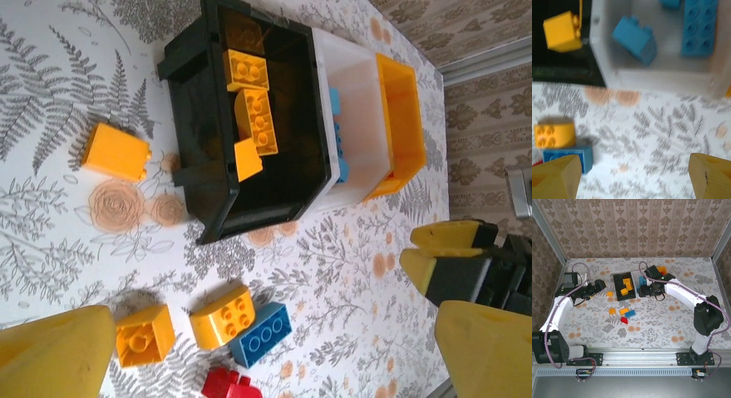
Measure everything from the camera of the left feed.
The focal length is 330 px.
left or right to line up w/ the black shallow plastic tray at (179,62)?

left

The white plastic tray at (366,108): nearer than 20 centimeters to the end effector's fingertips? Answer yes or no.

no

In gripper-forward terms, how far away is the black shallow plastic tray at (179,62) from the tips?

0.195 meters

